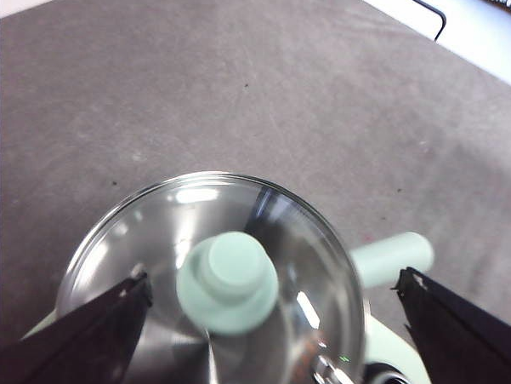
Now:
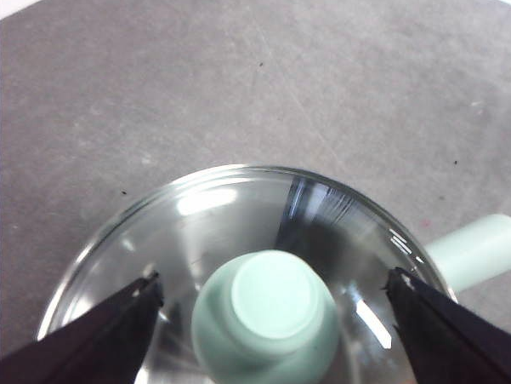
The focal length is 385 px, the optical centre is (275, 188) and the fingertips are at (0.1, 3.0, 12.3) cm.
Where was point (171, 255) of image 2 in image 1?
[159, 235]
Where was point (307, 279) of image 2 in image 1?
[258, 251]
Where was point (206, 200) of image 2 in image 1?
[190, 196]
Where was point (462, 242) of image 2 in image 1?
[381, 249]
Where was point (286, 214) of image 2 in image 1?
[253, 214]
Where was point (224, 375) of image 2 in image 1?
[199, 311]
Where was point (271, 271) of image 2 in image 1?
[236, 243]
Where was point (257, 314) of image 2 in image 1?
[224, 269]
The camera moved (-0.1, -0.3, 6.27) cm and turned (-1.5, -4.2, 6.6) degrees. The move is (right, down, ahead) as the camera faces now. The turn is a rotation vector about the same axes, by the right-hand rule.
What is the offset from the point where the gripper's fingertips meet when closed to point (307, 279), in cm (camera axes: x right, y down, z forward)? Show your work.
Same point in image 1: (258, 251)
Lens distortion: small
Without the rotation = (258, 251) rotated by (1.5, 4.2, -6.6) degrees = (293, 241)
Parallax in y = 241 - 279 = -38 px
Pixels from centre = 241 - 188 = 53 px
Depth = (focal length * move down - pixels from centre * move ahead) / parallax = (385 * (-0.3) - 53 * 6.27) / (-38) = (-115.5 - 332.31) / (-38) = -447.81 / (-38) = 11.8 cm
Right of the camera = (x - centre x) * depth / focal length = (307 - 275) * 11.8 / 385 = 1.0 cm
Down from the camera = (y - centre y) * depth / focal length = (279 - 188) * 11.8 / 385 = 2.8 cm
From the fingertips = (right, down, depth) - fingertips = (1.0, 2.8, 11.8) - (0.1, 3.0, 12.3) = (0.9, -0.2, -0.5) cm
Would closing now pinch that exact spot? yes
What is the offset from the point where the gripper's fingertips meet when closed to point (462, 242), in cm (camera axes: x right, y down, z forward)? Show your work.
Same point in image 1: (381, 249)
Lens distortion: small
Without the rotation = (381, 249) rotated by (1.5, 4.2, -6.6) degrees = (417, 226)
Parallax in x = 417 - 462 = -45 px
Pixels from centre = 417 - 275 = 142 px
Depth = (focal length * move right - pixels from centre * move ahead) / parallax = (385 * (-0.1) - 142 * 6.27) / (-45) = (-38.5 - 890.34) / (-45) = -928.84 / (-45) = 20.6 cm
Right of the camera = (x - centre x) * depth / focal length = (462 - 275) * 20.6 / 385 = 10.0 cm
Down from the camera = (y - centre y) * depth / focal length = (242 - 188) * 20.6 / 385 = 2.9 cm
From the fingertips = (right, down, depth) - fingertips = (10.0, 2.9, 20.6) - (0.1, 3.0, 12.3) = (9.9, -0.1, 8.3) cm
Would closing now pinch that exact spot? no
